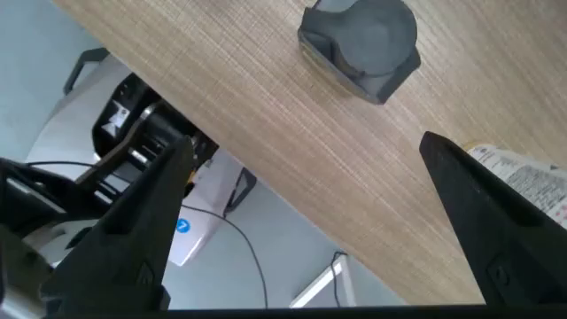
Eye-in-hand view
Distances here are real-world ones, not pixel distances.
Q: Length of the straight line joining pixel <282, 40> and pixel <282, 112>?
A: 5.5cm
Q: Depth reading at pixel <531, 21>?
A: 21.1cm
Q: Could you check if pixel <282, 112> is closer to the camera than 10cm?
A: no
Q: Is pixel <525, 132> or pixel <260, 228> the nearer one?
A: pixel <525, 132>
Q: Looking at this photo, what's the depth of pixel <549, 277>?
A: 6.2cm
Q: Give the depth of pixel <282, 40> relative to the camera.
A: 22.2cm
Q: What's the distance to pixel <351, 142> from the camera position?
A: 24.2cm
